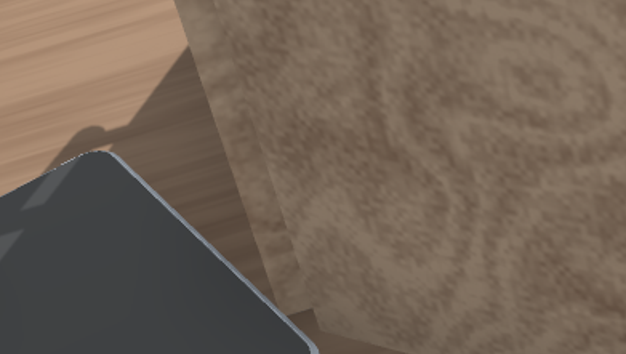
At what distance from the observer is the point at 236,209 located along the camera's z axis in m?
0.484

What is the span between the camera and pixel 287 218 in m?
0.404

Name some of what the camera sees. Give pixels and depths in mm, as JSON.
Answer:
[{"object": "phone", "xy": [114, 327], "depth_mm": 438}]

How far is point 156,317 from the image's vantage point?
1.432 ft

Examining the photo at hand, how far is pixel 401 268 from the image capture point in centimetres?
39.0
